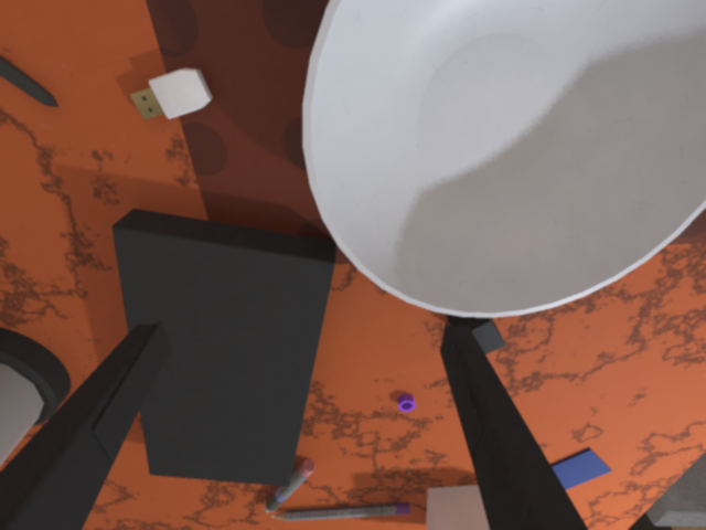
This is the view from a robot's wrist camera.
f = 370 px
[request] The tile at column 579, row 468 closer than 0.2 meters to the lens?
[reply] No.
[request] How far back from the lens is the cube at column 481, row 331?
[reply] Approx. 0.232 meters.
[request] Which is closer: the spot at pixel column 373, row 219, the box at column 225, row 341?
[reply] The spot at pixel column 373, row 219.
[request] What's the depth of the spot at pixel column 450, row 127 in this frame?
[reply] Approx. 0.186 meters.
[request] For this image, determine the depth of the nut at column 406, row 402.
[reply] Approx. 0.293 meters.
[request] please estimate depth for the pencil at column 344, row 511
[reply] Approx. 0.381 meters.
[request] Hey, which is nearer the camera, the plug at column 173, row 94 or the marker at column 297, row 479?
[reply] The plug.
[request] For this image, determine the depth of the spot at pixel column 306, row 131.
[reply] Approx. 0.140 meters.
